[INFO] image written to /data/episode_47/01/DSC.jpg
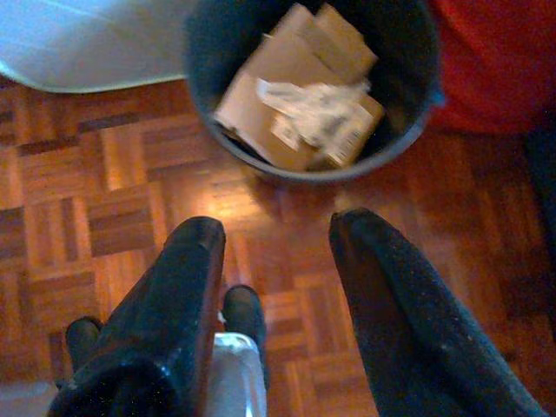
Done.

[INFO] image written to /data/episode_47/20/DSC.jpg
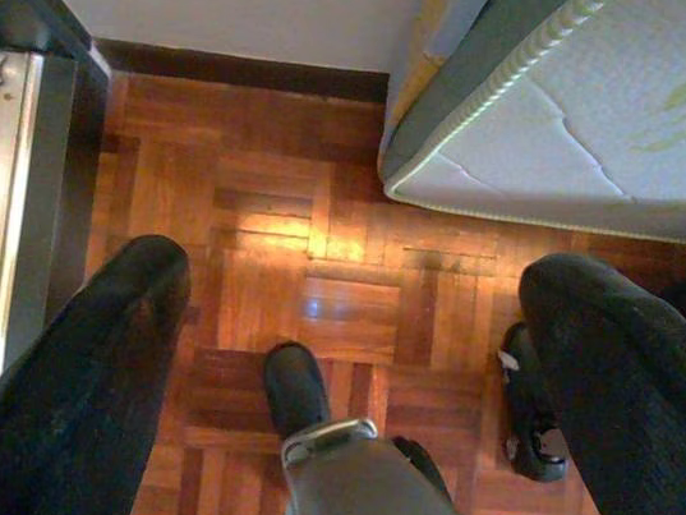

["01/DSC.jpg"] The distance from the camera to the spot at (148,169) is 67 centimeters.
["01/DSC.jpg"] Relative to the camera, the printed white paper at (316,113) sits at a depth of 52 centimeters.
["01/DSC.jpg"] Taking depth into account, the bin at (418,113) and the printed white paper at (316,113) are 17 centimeters apart.
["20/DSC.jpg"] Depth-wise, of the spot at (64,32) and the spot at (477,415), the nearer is the spot at (64,32).
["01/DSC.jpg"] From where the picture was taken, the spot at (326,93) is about 52 centimeters away.
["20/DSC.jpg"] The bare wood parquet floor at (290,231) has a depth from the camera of 67 centimeters.
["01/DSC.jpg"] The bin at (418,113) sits 39 centimeters from the camera.
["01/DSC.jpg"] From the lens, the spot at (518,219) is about 65 centimeters away.
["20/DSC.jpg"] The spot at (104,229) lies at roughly 64 centimeters from the camera.
